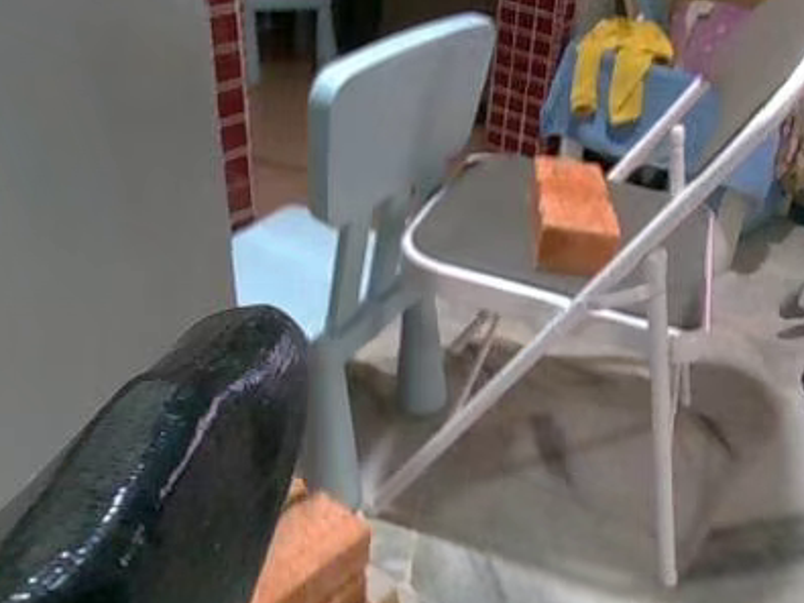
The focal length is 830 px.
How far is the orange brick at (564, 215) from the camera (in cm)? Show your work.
Physical size: about 9.7 cm
Edge pixels: (534, 215), (615, 215)
Size in pixels = 615 - 534 = 81 px
Distance from the camera = focal length * physical size / size in pixels = 830 * 9.7 / 81 = 99.4 cm
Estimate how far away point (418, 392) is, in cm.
129.7
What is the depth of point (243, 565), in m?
0.084
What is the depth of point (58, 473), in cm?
6.5
